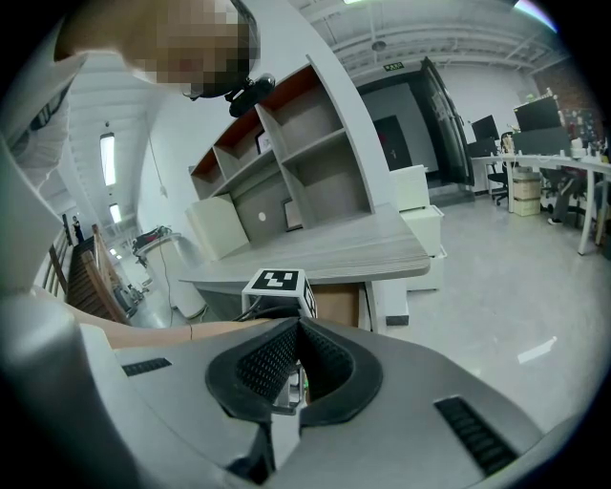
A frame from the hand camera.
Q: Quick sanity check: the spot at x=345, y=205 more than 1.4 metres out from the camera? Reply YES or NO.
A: NO
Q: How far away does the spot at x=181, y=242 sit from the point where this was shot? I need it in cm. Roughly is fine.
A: 143 centimetres
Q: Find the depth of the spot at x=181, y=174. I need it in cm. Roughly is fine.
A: 94 centimetres
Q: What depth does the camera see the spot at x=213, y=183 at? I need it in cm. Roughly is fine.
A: 82 centimetres
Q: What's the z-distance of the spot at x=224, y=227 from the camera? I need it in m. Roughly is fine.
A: 0.74 metres
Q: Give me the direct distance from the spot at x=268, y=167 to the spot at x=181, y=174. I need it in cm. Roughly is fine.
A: 96 centimetres
